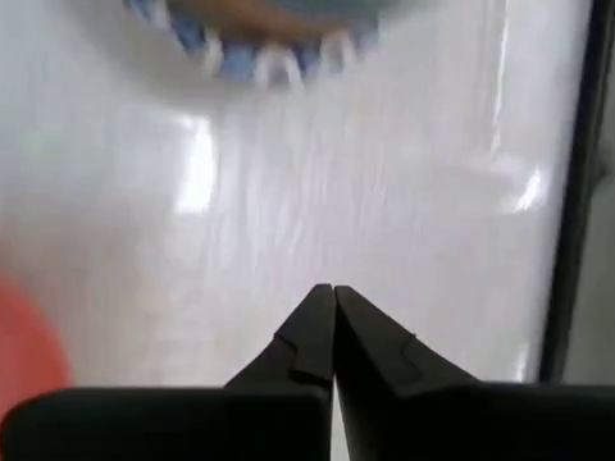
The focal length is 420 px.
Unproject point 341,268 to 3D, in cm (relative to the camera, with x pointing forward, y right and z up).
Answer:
(33.8, 2.7, -3.1)

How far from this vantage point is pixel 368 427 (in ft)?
0.229

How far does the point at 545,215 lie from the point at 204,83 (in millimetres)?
375

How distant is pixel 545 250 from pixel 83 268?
46.1 cm

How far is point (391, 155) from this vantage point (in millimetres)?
363

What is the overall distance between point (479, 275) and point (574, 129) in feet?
0.577

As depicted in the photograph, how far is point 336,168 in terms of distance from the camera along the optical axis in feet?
1.095

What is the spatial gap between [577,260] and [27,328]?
1.573ft

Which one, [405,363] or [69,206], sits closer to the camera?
[405,363]

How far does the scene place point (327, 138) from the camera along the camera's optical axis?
32.9cm

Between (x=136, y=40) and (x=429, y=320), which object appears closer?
(x=136, y=40)

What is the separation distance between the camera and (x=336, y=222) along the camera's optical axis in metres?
0.334

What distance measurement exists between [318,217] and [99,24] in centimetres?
19.4

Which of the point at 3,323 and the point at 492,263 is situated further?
the point at 492,263

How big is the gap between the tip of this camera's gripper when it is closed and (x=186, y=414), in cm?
7.7

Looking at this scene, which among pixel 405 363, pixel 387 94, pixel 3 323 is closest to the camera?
pixel 405 363

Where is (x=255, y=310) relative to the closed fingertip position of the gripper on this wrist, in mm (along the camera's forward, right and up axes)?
(190, -44, -39)

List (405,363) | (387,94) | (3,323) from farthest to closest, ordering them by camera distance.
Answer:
(387,94) → (3,323) → (405,363)

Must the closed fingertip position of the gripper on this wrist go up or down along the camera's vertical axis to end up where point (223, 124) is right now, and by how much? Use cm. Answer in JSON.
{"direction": "up", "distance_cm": 9.3}

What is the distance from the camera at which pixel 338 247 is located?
0.336 m

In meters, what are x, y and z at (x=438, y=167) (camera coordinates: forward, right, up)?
(0.391, 0.122, 0.059)

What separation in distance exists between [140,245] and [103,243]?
22 millimetres

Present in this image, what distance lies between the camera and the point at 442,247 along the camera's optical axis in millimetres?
398

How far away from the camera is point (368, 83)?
0.348 meters

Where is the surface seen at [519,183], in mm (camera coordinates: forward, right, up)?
(429, 216, 48)

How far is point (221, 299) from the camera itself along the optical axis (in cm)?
28.7

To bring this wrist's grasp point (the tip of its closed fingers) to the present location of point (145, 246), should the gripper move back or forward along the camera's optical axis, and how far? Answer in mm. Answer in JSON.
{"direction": "forward", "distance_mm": 150}
